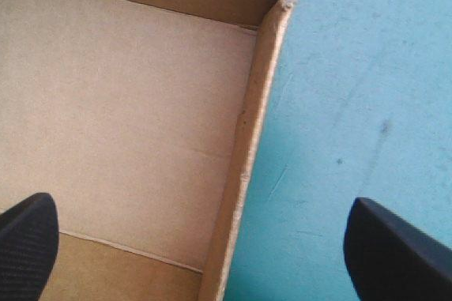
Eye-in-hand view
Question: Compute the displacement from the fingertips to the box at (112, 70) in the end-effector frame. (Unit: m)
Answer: 0.064 m to the left, 0.006 m up, 0.177 m forward

